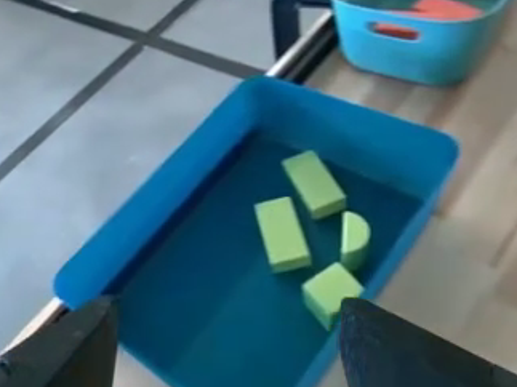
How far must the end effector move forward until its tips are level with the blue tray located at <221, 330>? ~24.6 cm
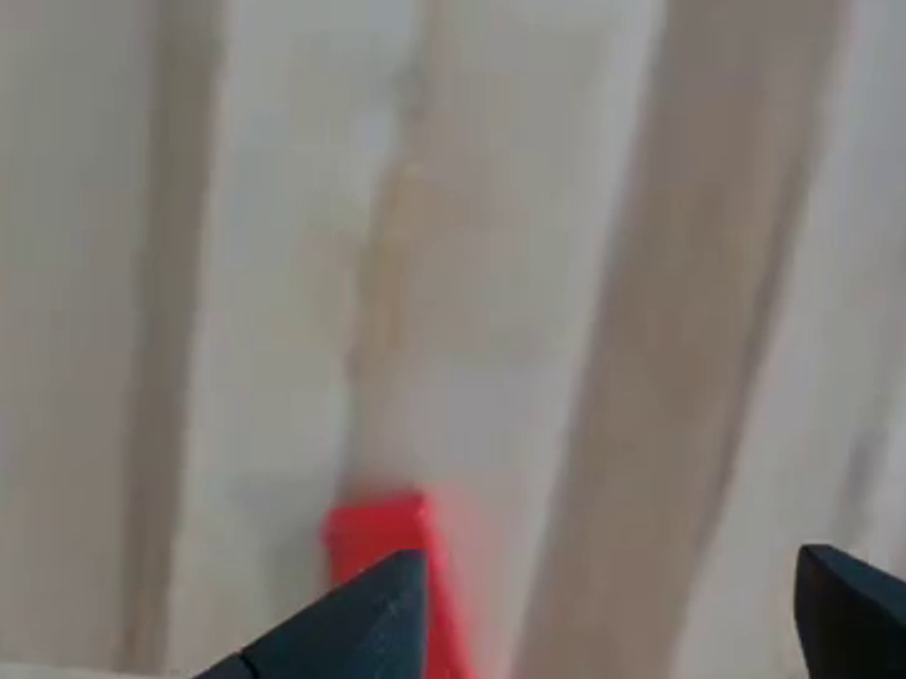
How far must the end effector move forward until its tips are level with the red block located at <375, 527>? ~7.8 cm
